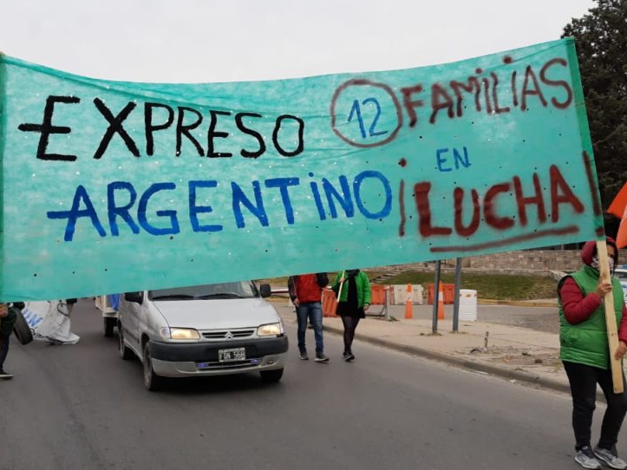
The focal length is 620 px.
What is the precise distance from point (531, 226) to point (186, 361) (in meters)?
4.60

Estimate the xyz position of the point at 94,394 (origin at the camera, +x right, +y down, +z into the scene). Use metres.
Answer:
(-2.88, 2.10, 7.94)

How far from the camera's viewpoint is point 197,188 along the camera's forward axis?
3940 millimetres

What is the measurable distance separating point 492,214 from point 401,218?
74 cm

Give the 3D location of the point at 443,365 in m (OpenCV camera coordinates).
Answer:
(2.22, 2.24, 10.84)

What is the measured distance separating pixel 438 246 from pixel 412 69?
4.36ft

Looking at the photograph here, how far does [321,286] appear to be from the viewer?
10879 mm

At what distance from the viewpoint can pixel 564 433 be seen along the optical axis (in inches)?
253

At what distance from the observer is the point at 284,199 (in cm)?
416

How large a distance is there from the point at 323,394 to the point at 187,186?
4898 mm

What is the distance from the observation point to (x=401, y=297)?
28215 mm

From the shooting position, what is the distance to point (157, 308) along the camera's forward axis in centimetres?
829

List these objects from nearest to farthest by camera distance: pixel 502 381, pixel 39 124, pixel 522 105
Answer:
pixel 39 124 → pixel 522 105 → pixel 502 381

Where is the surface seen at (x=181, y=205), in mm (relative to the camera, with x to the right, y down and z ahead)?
(-835, -190, 3875)

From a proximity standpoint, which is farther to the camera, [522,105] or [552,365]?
[552,365]

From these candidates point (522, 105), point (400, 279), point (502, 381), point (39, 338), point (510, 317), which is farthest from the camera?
point (400, 279)

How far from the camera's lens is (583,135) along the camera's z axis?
16.0ft

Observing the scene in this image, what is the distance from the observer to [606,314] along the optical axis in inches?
190

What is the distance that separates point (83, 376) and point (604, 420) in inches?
280

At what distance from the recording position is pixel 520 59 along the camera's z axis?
194 inches

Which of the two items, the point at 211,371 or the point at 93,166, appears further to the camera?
the point at 211,371

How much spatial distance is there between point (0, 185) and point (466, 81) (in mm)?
3334

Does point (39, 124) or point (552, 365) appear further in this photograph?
point (552, 365)
